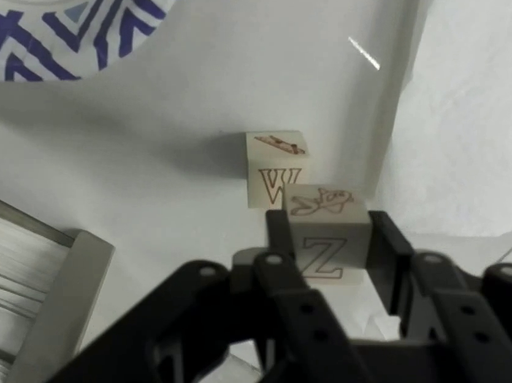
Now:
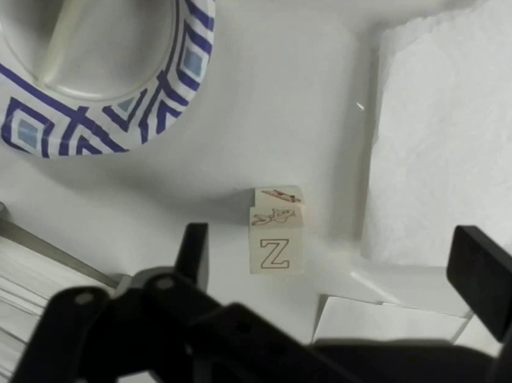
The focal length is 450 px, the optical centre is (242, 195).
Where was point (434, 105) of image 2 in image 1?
[487, 37]
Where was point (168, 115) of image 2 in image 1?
[137, 31]
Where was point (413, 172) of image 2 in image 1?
[447, 122]
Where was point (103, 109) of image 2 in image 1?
[44, 16]
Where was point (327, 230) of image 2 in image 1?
hidden
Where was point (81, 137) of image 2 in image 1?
[12, 55]
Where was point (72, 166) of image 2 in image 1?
[4, 94]
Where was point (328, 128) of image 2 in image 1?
[346, 60]
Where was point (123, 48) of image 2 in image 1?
out of view
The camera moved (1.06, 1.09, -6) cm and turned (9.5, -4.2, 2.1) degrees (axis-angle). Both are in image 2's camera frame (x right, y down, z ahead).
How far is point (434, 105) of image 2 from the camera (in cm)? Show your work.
Same point in image 1: (487, 37)
Lens distortion: small
Corrected for the turn = (487, 37) rotated by (-9.5, 4.2, -2.1) degrees = (514, 103)
Disparity in x = 514 − 434 = 80 px
Pixels from centre = 514 − 242 = 272 px
Depth = (focal length × move right − pixels from centre × move ahead) / disparity = (450 × 1.06 − 272 × (-6)) / 80 = (477 − (-1632)) / 80 = 2109 / 80 = 26.4 cm
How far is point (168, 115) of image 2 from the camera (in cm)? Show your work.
Same point in image 1: (137, 31)
Lens distortion: small
Corrected for the turn = (137, 31) rotated by (-9.5, 4.2, -2.1) degrees = (171, 116)
Disparity in x = 171 − 168 = 3 px, too small to triangulate
Depth ≈ 24.3 cm
